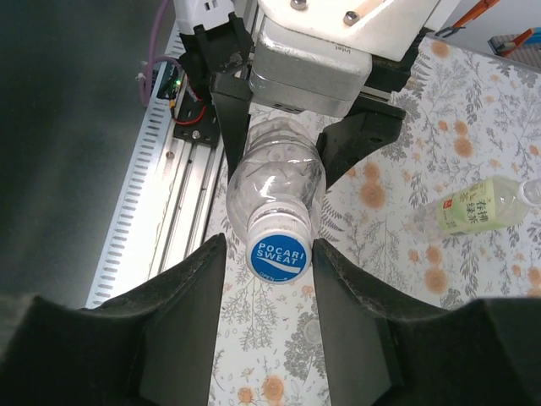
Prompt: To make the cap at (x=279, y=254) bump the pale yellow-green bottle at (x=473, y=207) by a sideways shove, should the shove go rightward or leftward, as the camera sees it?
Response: Rightward

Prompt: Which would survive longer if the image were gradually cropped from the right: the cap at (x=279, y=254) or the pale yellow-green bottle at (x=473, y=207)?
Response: The cap

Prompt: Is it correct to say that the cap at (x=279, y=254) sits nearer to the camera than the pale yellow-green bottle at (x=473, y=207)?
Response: Yes

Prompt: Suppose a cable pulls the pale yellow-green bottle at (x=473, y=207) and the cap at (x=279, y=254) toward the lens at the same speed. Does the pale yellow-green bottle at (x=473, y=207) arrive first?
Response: No

